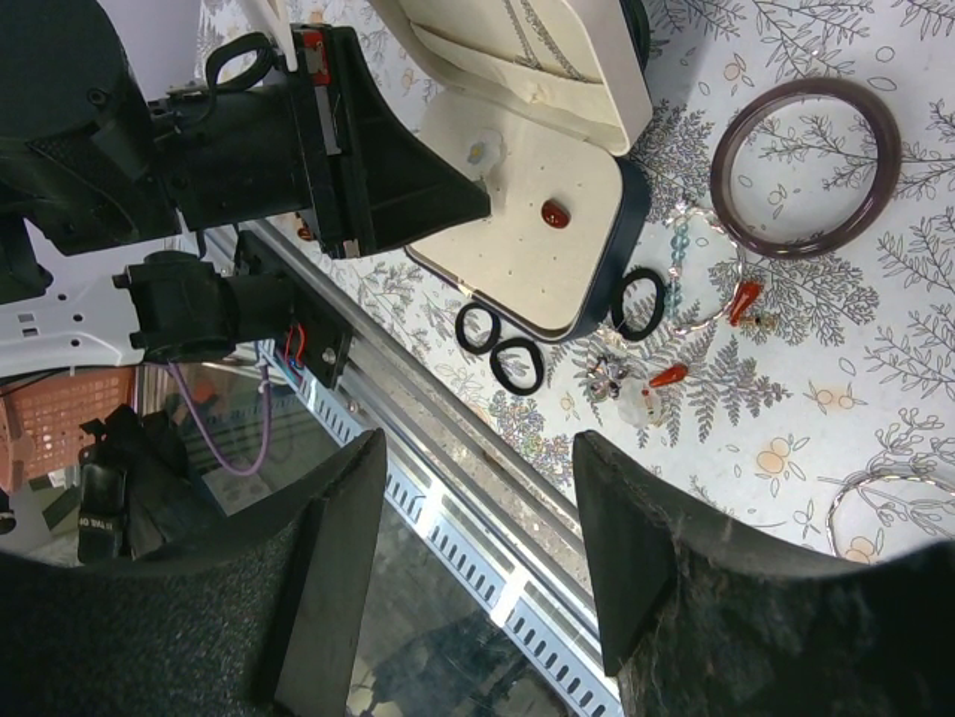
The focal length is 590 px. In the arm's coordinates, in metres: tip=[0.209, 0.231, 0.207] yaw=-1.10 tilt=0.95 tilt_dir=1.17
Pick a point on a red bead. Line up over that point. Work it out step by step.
Red bead: at (555, 215)
Spot straight below the gripper: (749, 343)
Error right in the picture ≈ -0.092 m
Error up in the picture ≈ 0.064 m
Picture right, in the arm's axes = (cos(yaw), sin(yaw)) = (cos(-1.10), sin(-1.10)) = (0.454, -0.891)
Picture up, in the arm's axes = (-sin(yaw), cos(yaw)) = (0.891, 0.454)
Move = error right * picture right + error up * picture up = -0.092 * (0.454, -0.891) + 0.064 * (0.891, 0.454) = (0.015, 0.111) m
New position = tip + move = (0.209, 0.231) + (0.015, 0.111) = (0.224, 0.342) m
Length of the move = sqrt(0.015^2 + 0.111^2) = 0.112 m
Lined up before the move (within 0.02 m)? 0.112 >= 0.02, so no
